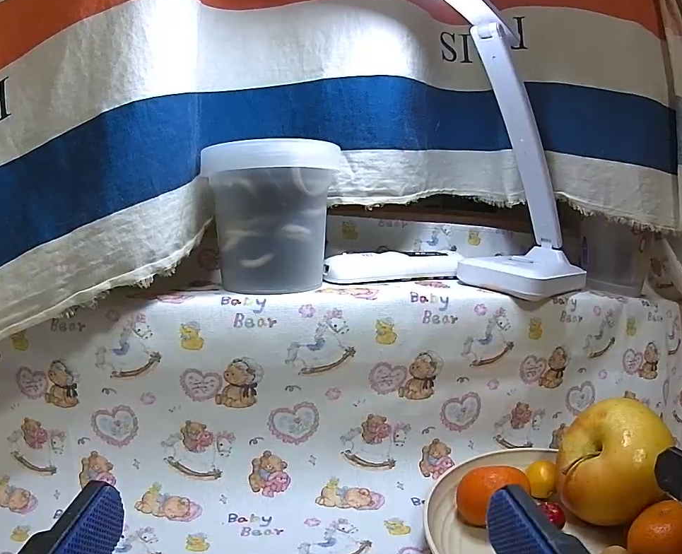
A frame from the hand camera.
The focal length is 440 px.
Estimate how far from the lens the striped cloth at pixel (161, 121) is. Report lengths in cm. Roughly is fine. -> 25 cm
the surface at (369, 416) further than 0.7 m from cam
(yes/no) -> No
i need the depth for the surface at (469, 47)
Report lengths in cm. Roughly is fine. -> 40 cm
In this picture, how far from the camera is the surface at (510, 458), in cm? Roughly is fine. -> 30 cm
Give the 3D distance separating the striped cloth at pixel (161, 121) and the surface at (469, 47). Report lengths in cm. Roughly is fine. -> 32 cm
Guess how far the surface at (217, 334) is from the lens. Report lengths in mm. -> 275 mm
